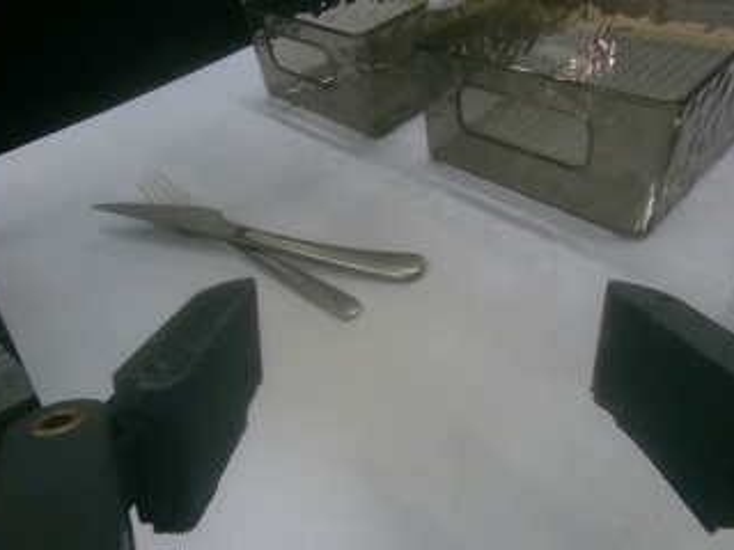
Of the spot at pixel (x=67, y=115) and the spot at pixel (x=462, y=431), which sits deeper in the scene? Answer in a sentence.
Of the spot at pixel (x=67, y=115) and the spot at pixel (x=462, y=431), the more remote from the camera is the spot at pixel (x=67, y=115).

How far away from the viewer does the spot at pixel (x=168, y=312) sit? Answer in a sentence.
From where the picture was taken, the spot at pixel (x=168, y=312) is about 27.6 cm away.

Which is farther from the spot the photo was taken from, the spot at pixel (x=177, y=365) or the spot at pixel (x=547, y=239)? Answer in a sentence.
When the spot at pixel (x=177, y=365) and the spot at pixel (x=547, y=239) are compared by camera distance, the farther is the spot at pixel (x=547, y=239).

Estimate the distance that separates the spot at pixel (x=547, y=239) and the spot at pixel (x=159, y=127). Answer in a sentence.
The segment joining the spot at pixel (x=547, y=239) and the spot at pixel (x=159, y=127) has a length of 34.9 cm.

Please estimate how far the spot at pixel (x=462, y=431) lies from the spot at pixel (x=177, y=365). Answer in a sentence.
As the crow flies, the spot at pixel (x=462, y=431) to the spot at pixel (x=177, y=365) is 15.2 cm.

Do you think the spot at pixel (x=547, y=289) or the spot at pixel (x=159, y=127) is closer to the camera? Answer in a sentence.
When the spot at pixel (x=547, y=289) and the spot at pixel (x=159, y=127) are compared by distance to the camera, the closer is the spot at pixel (x=547, y=289).

